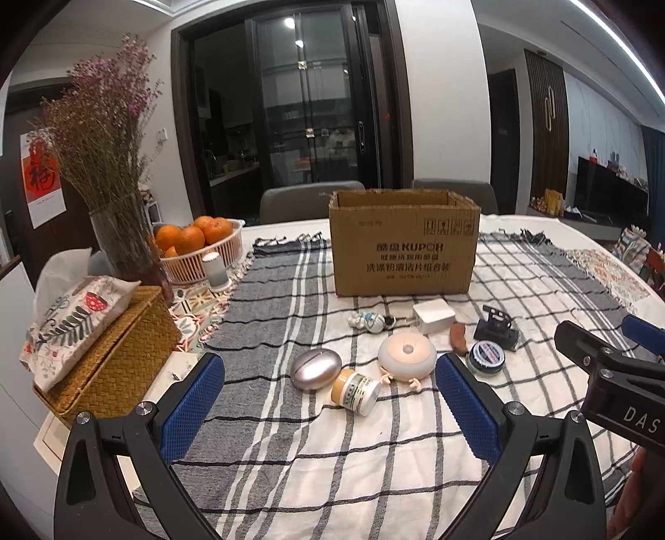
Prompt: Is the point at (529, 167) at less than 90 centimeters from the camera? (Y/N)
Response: N

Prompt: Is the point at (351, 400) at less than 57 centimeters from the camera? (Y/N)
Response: Y

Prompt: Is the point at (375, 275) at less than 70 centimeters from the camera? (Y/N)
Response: Y

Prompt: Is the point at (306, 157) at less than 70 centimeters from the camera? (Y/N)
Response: N

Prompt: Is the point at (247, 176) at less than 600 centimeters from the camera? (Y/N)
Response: Y

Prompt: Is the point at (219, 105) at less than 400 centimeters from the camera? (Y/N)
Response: Y

